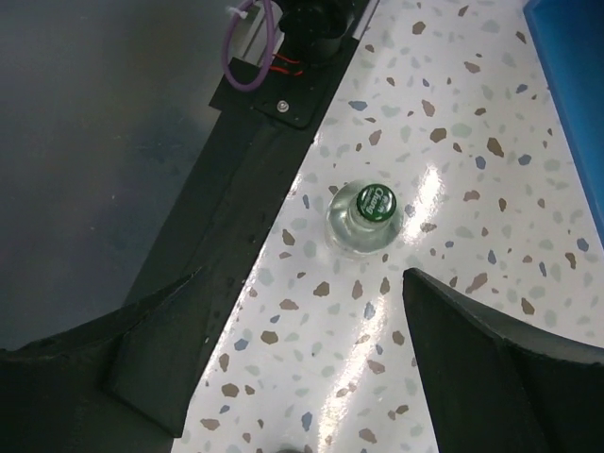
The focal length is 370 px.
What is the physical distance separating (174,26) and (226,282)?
316 millimetres

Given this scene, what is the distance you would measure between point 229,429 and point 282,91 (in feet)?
1.255

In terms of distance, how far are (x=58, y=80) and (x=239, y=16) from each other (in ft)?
0.756

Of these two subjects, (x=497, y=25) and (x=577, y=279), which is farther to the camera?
(x=497, y=25)

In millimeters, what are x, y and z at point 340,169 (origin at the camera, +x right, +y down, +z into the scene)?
(35, -72, 427)

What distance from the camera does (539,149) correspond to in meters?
0.425

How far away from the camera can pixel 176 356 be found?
10.9cm

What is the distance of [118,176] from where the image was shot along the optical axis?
0.426 metres

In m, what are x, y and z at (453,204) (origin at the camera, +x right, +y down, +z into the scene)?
(0.163, -0.032, 0.420)

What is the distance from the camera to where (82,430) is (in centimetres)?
6.7

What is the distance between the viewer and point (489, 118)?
1.414 feet

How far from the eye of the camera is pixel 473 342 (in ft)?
0.278

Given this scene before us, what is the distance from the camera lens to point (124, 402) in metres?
0.079

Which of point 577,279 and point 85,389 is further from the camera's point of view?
point 577,279

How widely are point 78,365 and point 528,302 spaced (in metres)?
0.447

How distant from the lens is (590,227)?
414 millimetres
